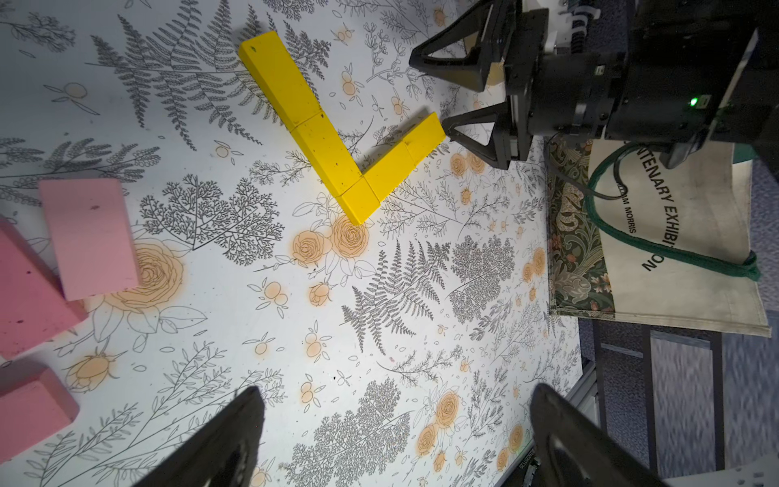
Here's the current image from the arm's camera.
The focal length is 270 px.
gripper pushed 20 cm where it points... still short of the pink block @ (85, 210)? Write 1 for yes and 0 for no.
0

Work out how far left or right the pink block @ (85, 210) is from the claw. Use centimetres.
16.5 cm to the left

How much do I need to move up or down, in my own frame, to center the gripper on the pink block @ (85, 210)? Use centimetres.
3.6 cm up

